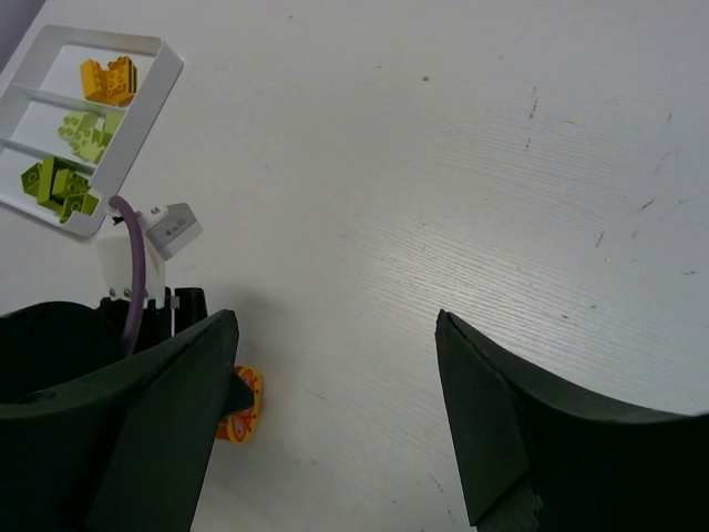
(1) Give the depth of the spot at column 297, row 382 relative to the camera. (Unit: cm)
Solution: around 38.8 centimeters
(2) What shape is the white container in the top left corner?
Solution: Rectangular, with raised edges
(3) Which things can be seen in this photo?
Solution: A divided white tray, toy bricks, dark gripper fingers, robot parts, a cable and a white table
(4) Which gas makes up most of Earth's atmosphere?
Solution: Nitrogen
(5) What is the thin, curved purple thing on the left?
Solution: It is a purple cable.
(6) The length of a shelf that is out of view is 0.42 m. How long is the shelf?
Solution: 0.42 m
(7) What's the distance to the spot located at column 240, row 426 from the camera position? (Unit: cm)
Solution: around 36.1 centimeters
